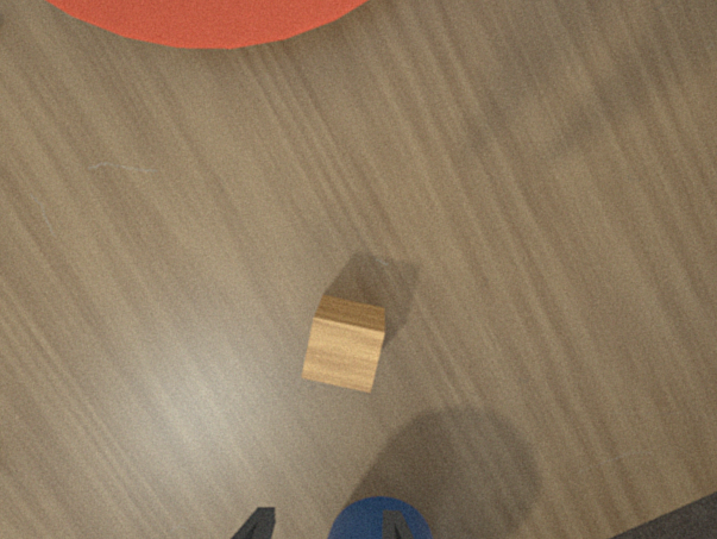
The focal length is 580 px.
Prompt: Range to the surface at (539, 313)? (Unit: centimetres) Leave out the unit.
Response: 27.3

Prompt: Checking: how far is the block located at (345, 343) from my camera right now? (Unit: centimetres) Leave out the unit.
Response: 24.0

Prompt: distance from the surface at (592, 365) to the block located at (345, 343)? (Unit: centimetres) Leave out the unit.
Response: 12.6

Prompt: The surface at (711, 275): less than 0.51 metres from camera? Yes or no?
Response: Yes

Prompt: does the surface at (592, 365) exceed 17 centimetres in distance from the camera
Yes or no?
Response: Yes

